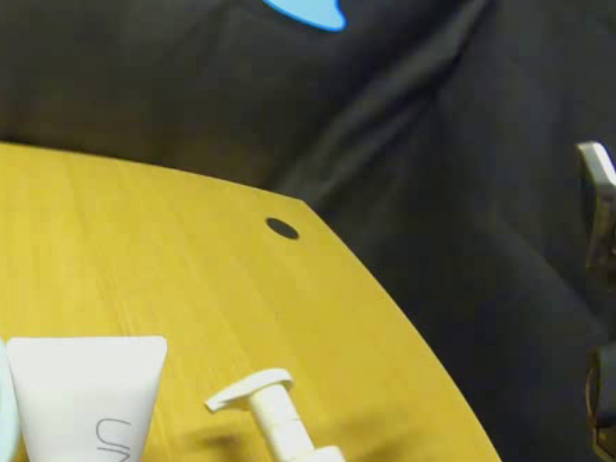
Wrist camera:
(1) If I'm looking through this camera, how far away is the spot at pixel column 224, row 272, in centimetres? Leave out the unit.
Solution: 45.7
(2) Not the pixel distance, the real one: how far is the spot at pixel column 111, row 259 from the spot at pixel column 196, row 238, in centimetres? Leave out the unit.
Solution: 13.1
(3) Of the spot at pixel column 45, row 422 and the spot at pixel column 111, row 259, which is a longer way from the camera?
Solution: spot at pixel column 111, row 259
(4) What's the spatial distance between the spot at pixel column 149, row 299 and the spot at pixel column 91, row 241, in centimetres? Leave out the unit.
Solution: 9.5
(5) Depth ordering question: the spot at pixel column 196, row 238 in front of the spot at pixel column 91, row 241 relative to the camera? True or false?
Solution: false
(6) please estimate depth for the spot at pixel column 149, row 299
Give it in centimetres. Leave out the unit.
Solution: 35.1
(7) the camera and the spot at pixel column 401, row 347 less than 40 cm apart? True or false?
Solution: false
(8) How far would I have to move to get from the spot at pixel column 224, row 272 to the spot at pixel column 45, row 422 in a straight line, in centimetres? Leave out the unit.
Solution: 36.4
